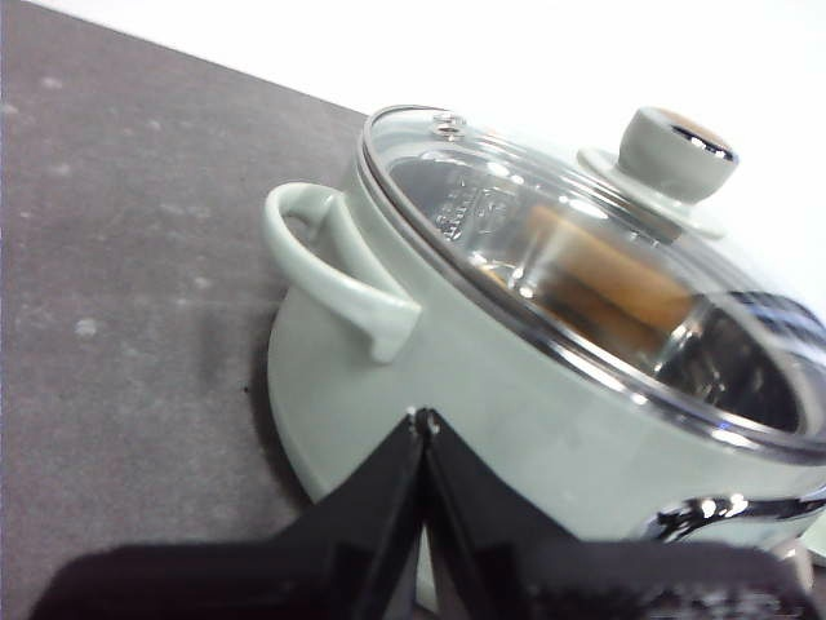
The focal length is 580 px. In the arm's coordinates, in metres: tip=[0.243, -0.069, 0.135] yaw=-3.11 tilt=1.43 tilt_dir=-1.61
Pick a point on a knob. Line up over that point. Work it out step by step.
Knob: pixel (671, 149)
Going straight down, the gripper lands: below the picture
Offset right in the picture ≈ 0.076 m
Offset up in the picture ≈ 0.127 m
Picture right, in the arm's axes = (cos(yaw), sin(yaw)) = (cos(-3.11), sin(-3.11)) = (-1.000, -0.032)
Picture up, in the arm's axes = (-sin(yaw), cos(yaw)) = (0.032, -1.000)
Move = offset right × picture right + offset up × picture up = 0.076 × (-1.000, -0.032) + 0.127 × (0.032, -1.000) = (-0.072, -0.129) m
New position = tip + move = (0.243, -0.069) + (-0.072, -0.129) = (0.171, -0.198) m
Length of the move = √((-0.072)² + (-0.129)²) = 0.148 m
Lined up to begin with (within 0.02 m)? 0.148 ≥ 0.02, so no
